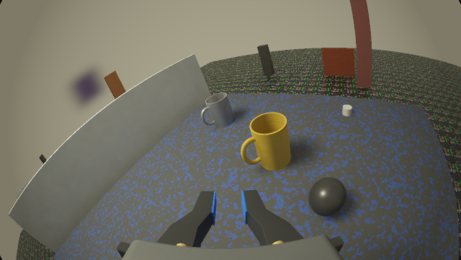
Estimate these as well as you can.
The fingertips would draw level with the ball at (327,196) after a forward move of 0.077 metres.
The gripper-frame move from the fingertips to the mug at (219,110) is 0.025 metres to the left, 0.032 metres up and 0.430 metres forward.
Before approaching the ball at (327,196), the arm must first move 0.145 metres to the right and 0.067 metres down.
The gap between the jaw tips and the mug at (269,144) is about 0.213 metres.
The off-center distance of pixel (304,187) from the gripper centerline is 0.151 metres to the right.
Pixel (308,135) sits 0.398 metres from the camera.
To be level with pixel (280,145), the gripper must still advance 0.199 metres.
